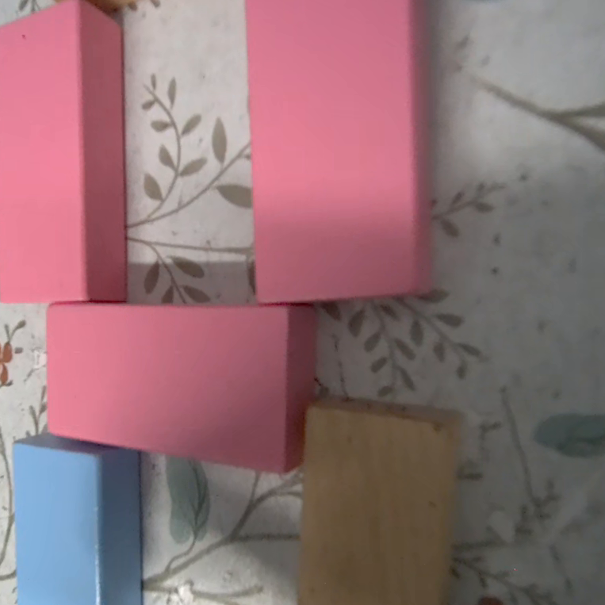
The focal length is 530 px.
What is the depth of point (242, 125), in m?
0.11
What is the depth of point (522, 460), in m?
0.09
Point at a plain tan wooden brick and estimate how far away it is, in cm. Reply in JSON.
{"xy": [381, 452], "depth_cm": 8.8}
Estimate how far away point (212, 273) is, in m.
0.12
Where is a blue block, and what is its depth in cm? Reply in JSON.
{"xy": [75, 481], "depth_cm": 12.1}
